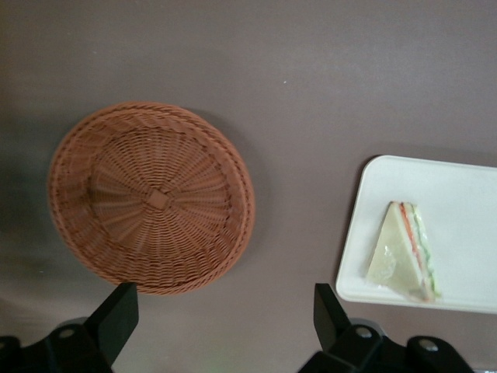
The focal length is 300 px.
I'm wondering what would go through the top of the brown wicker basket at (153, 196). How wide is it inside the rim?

about 10.7 inches

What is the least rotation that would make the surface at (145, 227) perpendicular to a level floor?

about 88 degrees

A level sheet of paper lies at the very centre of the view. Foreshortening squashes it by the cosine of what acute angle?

about 18 degrees

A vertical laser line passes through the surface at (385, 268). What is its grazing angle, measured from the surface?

about 88 degrees

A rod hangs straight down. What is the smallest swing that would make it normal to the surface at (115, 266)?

about 56 degrees

